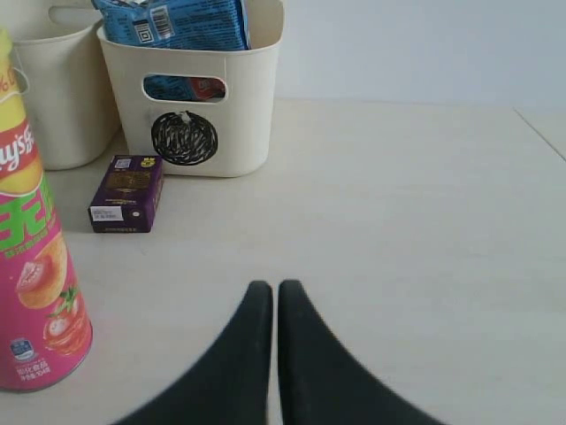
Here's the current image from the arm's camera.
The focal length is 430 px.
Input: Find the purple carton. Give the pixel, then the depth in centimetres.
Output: (128,194), 40 cm
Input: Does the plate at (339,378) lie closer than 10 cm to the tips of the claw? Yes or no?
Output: Not in frame.
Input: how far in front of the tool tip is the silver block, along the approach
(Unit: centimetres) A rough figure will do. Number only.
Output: Not in this picture.
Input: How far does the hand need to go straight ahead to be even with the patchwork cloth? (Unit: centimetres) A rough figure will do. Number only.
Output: No patchwork cloth in this image.
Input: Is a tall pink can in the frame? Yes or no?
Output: Yes.
